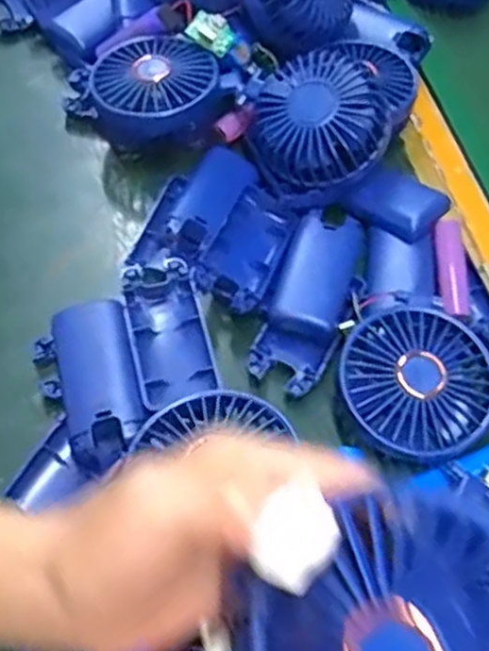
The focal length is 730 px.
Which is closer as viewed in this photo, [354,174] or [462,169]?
[354,174]

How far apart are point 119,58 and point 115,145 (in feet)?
0.203

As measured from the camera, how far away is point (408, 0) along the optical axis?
651 millimetres

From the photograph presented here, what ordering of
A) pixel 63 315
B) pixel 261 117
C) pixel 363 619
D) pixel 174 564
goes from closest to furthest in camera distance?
pixel 363 619, pixel 174 564, pixel 63 315, pixel 261 117

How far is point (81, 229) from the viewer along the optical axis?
0.504m

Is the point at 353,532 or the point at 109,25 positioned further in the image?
the point at 109,25

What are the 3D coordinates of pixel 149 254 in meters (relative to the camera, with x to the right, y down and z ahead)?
(-0.063, -0.047, 0.487)

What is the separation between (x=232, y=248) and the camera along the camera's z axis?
1.527ft

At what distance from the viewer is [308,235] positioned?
1.557 feet

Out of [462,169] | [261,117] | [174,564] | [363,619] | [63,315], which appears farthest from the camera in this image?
[462,169]

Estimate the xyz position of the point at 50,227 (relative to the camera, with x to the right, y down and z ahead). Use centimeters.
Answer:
(-13.5, -6.8, 50.7)

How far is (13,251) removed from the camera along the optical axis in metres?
0.493

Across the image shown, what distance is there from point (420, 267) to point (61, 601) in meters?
0.327

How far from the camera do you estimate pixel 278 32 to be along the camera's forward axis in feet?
1.745

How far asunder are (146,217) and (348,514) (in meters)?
0.326

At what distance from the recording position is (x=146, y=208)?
1.639ft

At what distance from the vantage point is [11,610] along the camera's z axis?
0.243 m

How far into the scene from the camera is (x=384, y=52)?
0.542 meters

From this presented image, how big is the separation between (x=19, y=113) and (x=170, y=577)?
17.34 inches

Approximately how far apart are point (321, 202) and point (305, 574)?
325 millimetres

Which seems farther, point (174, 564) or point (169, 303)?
point (169, 303)

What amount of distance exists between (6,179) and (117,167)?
8.1 cm

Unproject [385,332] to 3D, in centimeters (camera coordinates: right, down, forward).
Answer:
(8.1, 0.4, 42.5)
